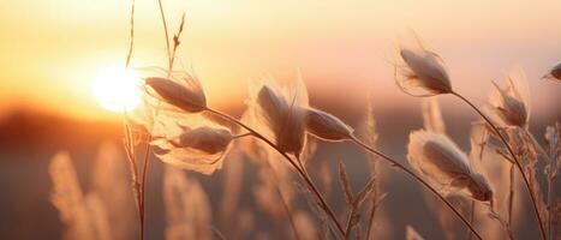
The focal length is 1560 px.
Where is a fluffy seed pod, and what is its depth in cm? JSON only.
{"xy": [446, 166], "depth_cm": 58.7}
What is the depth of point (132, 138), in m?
0.584
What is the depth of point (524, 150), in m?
0.617
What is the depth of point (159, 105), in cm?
58.4
